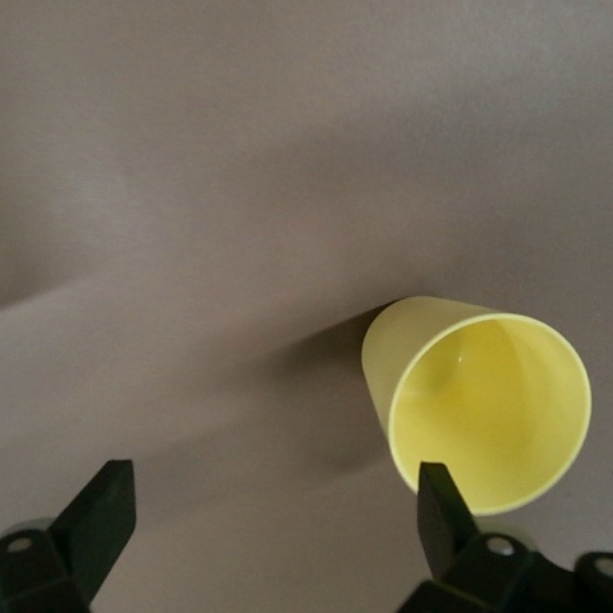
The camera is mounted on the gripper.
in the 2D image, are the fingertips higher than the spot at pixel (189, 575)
Yes.

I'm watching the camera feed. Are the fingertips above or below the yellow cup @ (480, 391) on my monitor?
In the photo, the fingertips are below the yellow cup @ (480, 391).

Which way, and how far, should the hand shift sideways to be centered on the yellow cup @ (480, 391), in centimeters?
It's 9 centimeters right.

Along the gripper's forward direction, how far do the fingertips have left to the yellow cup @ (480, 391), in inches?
Looks like 3 inches.

